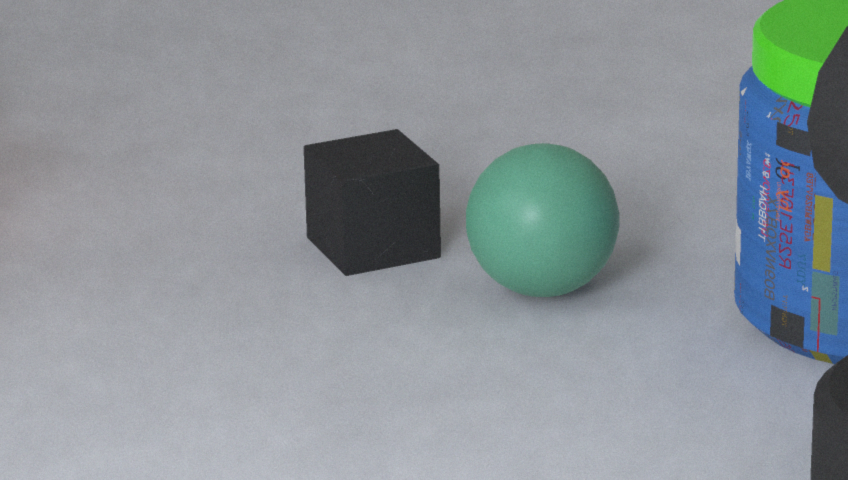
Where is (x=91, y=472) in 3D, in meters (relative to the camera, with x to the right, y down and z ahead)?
(-0.095, 0.067, 0.846)

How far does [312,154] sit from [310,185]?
12mm

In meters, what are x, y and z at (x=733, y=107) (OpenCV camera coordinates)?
(0.115, -0.049, 1.100)

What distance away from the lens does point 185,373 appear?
0.90 metres

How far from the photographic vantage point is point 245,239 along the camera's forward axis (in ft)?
3.27

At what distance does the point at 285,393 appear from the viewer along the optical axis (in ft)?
2.92

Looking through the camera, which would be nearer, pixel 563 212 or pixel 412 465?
pixel 412 465

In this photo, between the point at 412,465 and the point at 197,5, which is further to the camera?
the point at 197,5

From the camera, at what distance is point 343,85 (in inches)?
44.44

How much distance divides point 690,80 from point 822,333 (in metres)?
0.25

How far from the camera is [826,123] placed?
0.78 m

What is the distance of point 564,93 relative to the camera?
1.12 meters

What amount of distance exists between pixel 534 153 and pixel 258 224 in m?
0.12

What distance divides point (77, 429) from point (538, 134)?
0.27 meters

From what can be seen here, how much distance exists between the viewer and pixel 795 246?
34.94 inches

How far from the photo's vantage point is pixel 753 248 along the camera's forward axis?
904 mm

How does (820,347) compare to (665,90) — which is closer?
(820,347)
